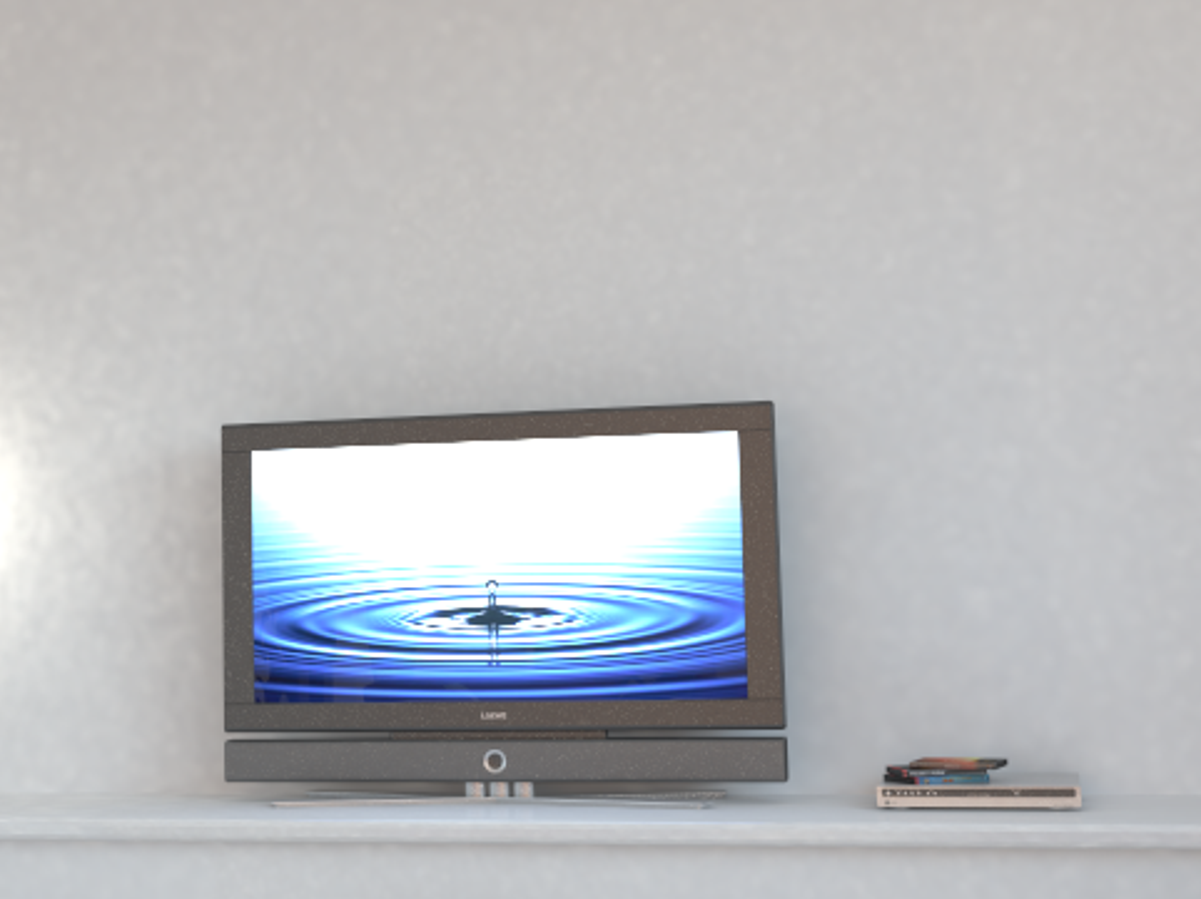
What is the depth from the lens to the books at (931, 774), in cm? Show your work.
Edge pixels: (885, 773), (987, 775)
Actual size parallel to the image plane: about 22.9 cm
Apparent size = sqrt((987 - 885)^2 + (775 - 773)^2) = 102 px
Focal length: about 2210 px
Distance from the camera = focal length * actual size / apparent size = 2210 * 22.9 / 102 = 496.2 cm
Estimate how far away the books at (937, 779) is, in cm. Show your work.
Edge pixels: (883, 779), (990, 779)
Actual size parallel to the image plane: about 23.8 cm
Apparent size = 990 - 883 = 107 px
Distance from the camera = focal length * actual size / apparent size = 2210 * 23.8 / 107 = 491.6 cm
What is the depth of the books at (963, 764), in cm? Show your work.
Edge pixels: (908, 763), (1007, 764)
Actual size parallel to the image plane: about 21.9 cm
Apparent size = sqrt((1007 - 908)^2 + (764 - 763)^2) = 99 px
Distance from the camera = focal length * actual size / apparent size = 2210 * 21.9 / 99 = 488.9 cm
